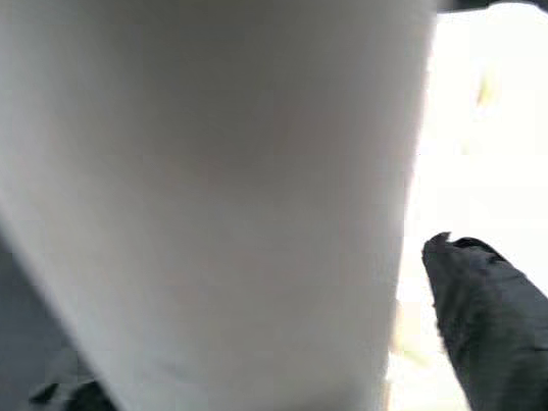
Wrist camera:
Query: How far is point column 538, row 380 from me, looking through this camera, in millimetres?
Result: 60 mm.
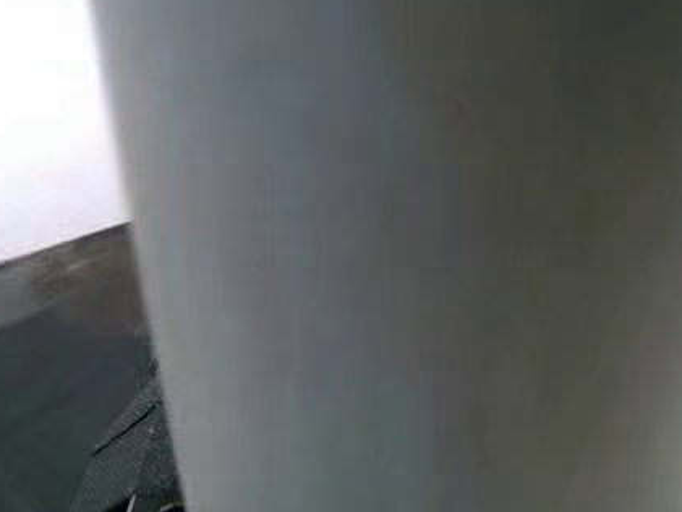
Query: How far is point column 268, row 162 from me, looking through this camera, in millimetres?
Result: 49 mm.
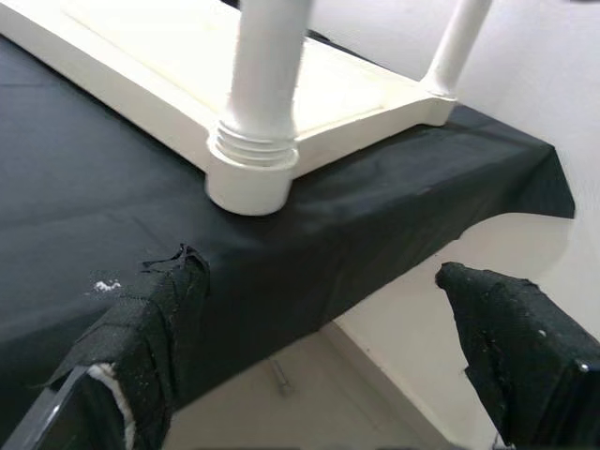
Query: How far is point column 236, row 183 from me, looking through this camera, in millimetres?
Result: 220 mm.
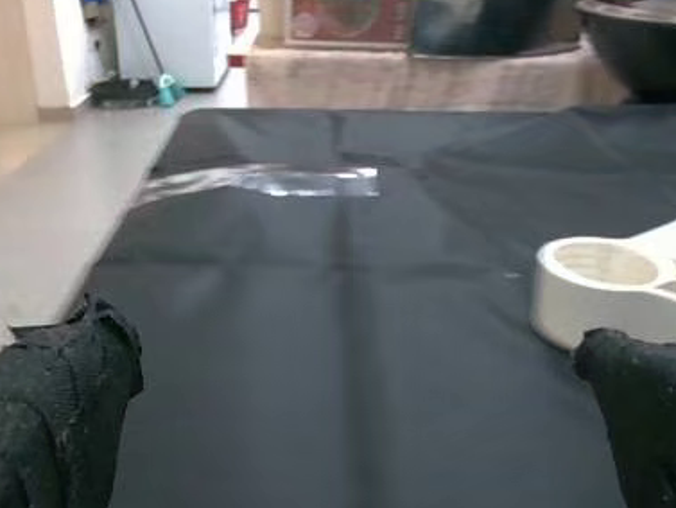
Query: How far is point column 34, row 395 from me, looking through this camera, in millimetres?
Result: 74 mm.
